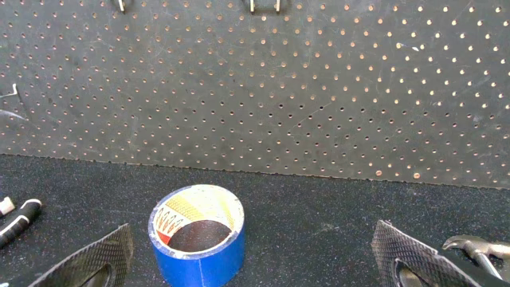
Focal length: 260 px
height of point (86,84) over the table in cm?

12.0 centimetres

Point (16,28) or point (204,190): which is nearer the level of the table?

Point (204,190)

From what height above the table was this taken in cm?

23.1 centimetres

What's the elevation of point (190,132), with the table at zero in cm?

5.8 centimetres

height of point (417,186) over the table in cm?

0.0 centimetres

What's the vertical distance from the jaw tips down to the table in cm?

15.4 centimetres

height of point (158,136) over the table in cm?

4.8 centimetres

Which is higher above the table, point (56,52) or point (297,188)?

Point (56,52)

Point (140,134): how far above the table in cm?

4.9 centimetres

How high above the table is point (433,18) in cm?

20.8 centimetres

